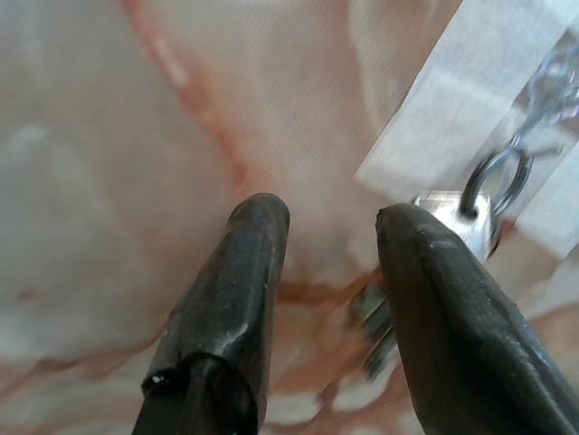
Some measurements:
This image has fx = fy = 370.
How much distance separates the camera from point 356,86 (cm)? Around 11.2 cm
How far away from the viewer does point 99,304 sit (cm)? Around 13.0 cm
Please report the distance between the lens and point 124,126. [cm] Around 10.6 cm
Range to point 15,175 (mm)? Around 107 mm
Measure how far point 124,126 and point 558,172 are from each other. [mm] Around 153 mm
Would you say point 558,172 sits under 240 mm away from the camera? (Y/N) Y
